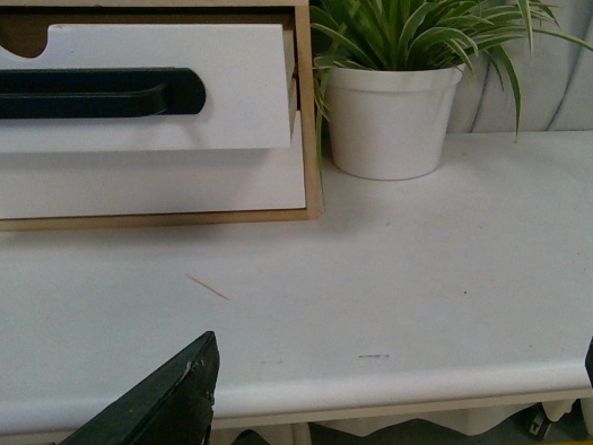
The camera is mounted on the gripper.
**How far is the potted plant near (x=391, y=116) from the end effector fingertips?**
43.9 centimeters.

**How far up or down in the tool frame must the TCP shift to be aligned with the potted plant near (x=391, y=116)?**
Down 6.3 centimeters.

